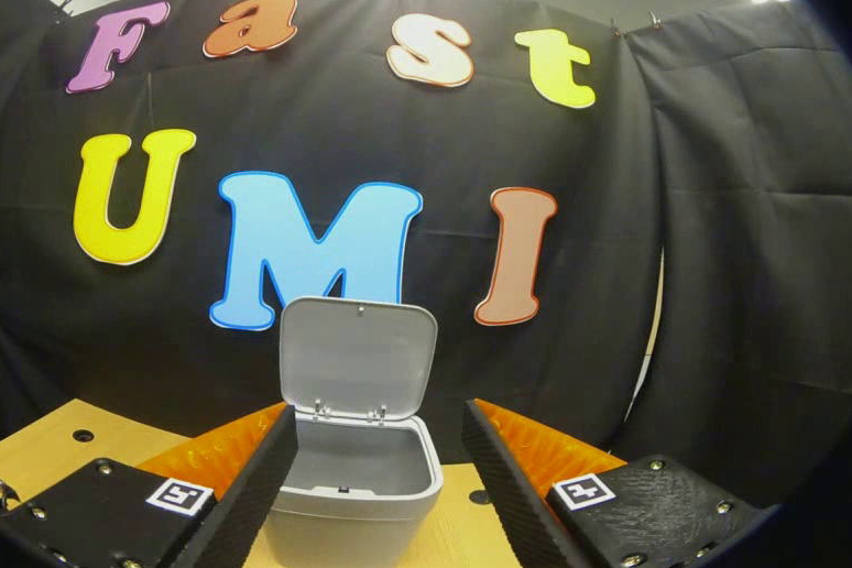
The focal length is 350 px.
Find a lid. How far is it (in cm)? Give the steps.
Location: (356, 342)
Endpoints: (279, 352), (429, 366)
Span in pixels = √((429 - 279)² + (366 - 352)²) = 151 px
True span ≈ 18.6 cm
Distance from the camera = focal length × true span / span in pixels = 350 × 18.6 / 151 = 43.1 cm
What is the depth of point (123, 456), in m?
0.464
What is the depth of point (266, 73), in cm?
56.7
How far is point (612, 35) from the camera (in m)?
0.616
